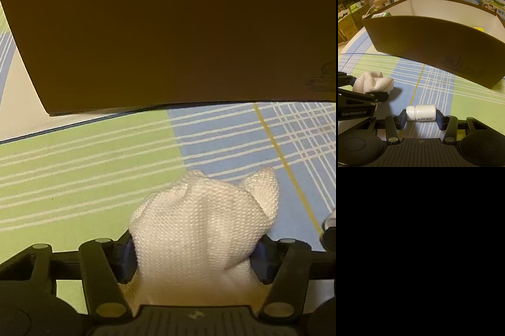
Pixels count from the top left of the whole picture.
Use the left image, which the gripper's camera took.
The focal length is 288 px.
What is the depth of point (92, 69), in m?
0.17
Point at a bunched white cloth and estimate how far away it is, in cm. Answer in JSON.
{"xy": [204, 222], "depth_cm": 11.4}
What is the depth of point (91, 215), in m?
0.17
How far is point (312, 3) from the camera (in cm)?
14.7
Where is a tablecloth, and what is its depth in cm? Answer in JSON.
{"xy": [69, 160], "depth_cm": 19.0}
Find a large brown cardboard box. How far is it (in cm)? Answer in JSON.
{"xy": [204, 37], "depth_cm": 16.6}
